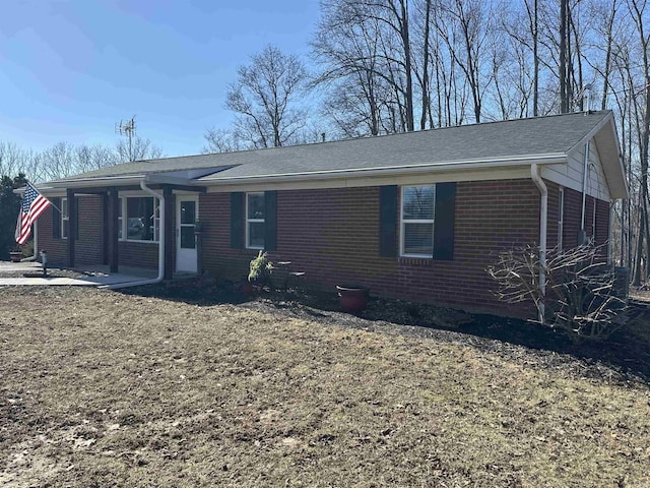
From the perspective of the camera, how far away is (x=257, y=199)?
1095 centimetres

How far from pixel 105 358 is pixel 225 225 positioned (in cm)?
638

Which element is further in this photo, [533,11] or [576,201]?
[533,11]

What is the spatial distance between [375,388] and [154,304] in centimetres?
556

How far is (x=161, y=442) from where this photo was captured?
331cm

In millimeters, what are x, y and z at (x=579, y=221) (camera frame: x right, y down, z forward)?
(5461, -490, 9945)

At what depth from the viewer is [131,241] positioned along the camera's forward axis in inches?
545

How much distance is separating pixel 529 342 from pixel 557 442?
304 cm

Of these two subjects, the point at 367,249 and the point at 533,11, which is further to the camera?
the point at 533,11

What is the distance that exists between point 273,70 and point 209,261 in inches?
963

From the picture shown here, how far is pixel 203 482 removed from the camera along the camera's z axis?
9.25ft

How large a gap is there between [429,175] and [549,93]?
17.0m

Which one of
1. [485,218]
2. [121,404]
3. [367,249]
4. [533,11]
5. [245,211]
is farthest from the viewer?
[533,11]

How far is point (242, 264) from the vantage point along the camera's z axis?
36.4 ft

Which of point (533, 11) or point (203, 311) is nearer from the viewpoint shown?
point (203, 311)

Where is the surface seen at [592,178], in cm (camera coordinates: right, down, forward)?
(623, -152, 1078)

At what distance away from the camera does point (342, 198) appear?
31.0 ft

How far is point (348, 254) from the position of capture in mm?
9422

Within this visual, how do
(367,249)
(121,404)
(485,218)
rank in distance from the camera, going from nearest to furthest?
(121,404) → (485,218) → (367,249)

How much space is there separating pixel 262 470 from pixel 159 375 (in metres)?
2.20

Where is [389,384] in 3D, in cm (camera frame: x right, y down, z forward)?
(64, 139, 459)

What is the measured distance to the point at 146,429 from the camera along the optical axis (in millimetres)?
3520

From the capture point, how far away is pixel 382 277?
354 inches
